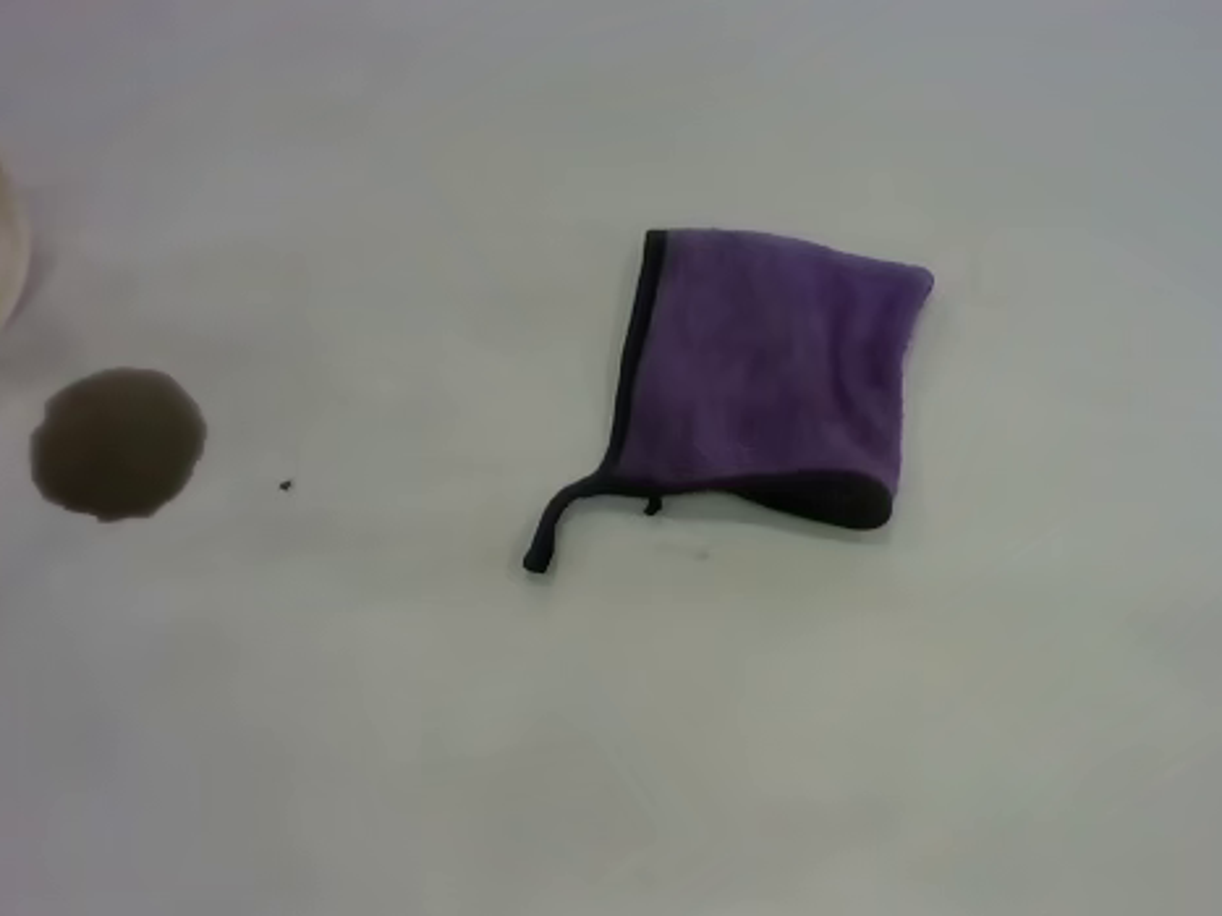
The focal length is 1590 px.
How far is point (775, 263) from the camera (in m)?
0.604
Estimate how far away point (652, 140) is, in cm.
65.1
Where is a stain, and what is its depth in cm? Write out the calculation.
Location: (116, 440)
Edge pixels: (32, 444), (202, 444)
Size in pixels = 202 - 32 = 170 px
Physical size ~ 5.9 cm
Depth = focal length * physical size / size in pixels = 1590 * 5.9 / 170 = 55.2 cm
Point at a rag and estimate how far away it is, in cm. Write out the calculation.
Location: (768, 380)
Edge pixels: (615, 398), (902, 446)
Size in pixels = sqrt((902 - 615)**2 + (446 - 398)**2) = 291 px
Physical size ~ 10.6 cm
Depth = focal length * physical size / size in pixels = 1590 * 10.6 / 291 = 57.9 cm
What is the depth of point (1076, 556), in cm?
56.0
